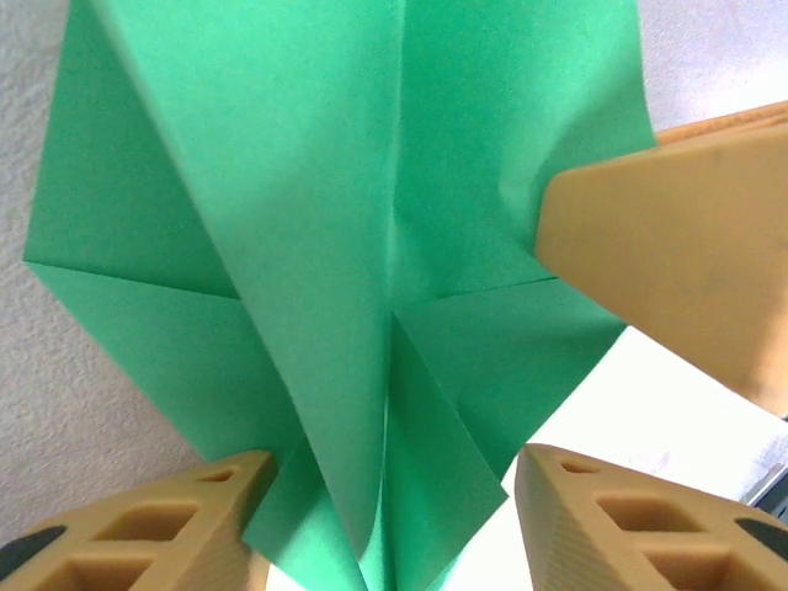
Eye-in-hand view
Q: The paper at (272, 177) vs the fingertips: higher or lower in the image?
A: higher
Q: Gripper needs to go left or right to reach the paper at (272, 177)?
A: left
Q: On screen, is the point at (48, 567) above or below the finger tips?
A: below
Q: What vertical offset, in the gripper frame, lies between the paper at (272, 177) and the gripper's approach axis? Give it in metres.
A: 0.059 m up
